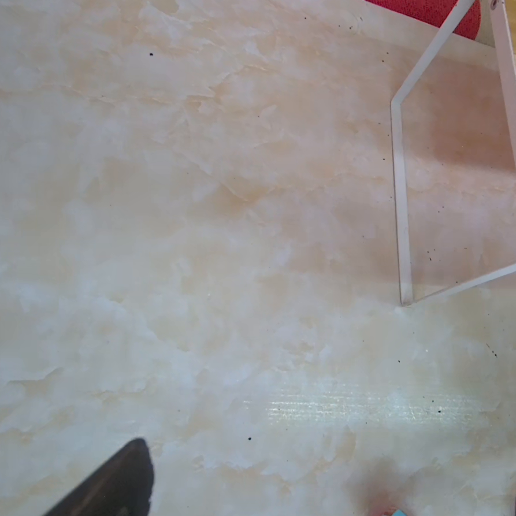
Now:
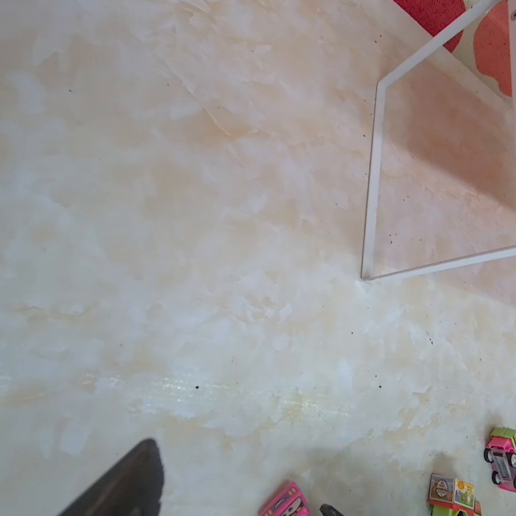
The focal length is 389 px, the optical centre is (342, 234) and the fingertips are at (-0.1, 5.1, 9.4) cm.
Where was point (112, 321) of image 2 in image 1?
[169, 391]
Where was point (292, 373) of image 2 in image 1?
[340, 412]
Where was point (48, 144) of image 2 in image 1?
[99, 254]
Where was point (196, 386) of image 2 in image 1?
[248, 437]
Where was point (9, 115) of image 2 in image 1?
[68, 239]
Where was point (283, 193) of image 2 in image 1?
[306, 240]
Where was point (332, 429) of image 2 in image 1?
[391, 461]
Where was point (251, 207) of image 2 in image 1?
[277, 262]
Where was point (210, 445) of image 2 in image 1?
[269, 490]
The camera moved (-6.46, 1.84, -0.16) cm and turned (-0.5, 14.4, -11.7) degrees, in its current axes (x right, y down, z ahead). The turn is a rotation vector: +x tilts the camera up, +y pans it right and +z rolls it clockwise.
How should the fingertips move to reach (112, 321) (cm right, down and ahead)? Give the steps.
Match in image 1: (169, 391)
Lens distortion: small
Corrected for the turn = (169, 391) rotated by (0.5, -14.4, 11.7) degrees = (0, 358)
Shift in x = 0 - 112 = -112 px
Pixels from centre = 0 - 342 = -342 px
Depth = (focal length · move right - pixels from centre · move ahead) / shift = (389 · (-6.46) - (-342) · (-0.16)) / (-112) = (-2512.94 - 54.72) / (-112) = -2567.66 / (-112) = 22.9 cm
Right of the camera ≈ -13.5 cm
Down from the camera ≈ 4.8 cm
Offset = (right, down, depth) - fingertips = (-13.5, 4.8, 22.9) - (-0.1, 5.1, 9.4) = (-13.4, -0.3, 13.5) cm
Is that point where the fingertips would close? no
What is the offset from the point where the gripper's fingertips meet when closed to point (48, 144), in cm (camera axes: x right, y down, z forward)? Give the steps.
Match in image 1: (99, 254)
Lens distortion: small
Corrected for the turn = (99, 254) rotated by (0.5, -14.4, 11.7) degrees = (-64, 182)
Shift in x = -64 - 48 = -112 px
Pixels from centre = -64 - 342 = -406 px
Depth = (focal length · move right - pixels from centre · move ahead) / shift = (389 · (-6.46) - (-406) · (-0.16)) / (-112) = (-2512.94 - 64.96) / (-112) = -2577.9 / (-112) = 23.0 cm
Right of the camera ≈ -17.4 cm
Down from the camera ≈ -5.0 cm
Offset = (right, down, depth) - fingertips = (-17.4, -5.0, 23.0) - (-0.1, 5.1, 9.4) = (-17.3, -10.1, 13.6) cm
Is that point where the fingertips would close? no
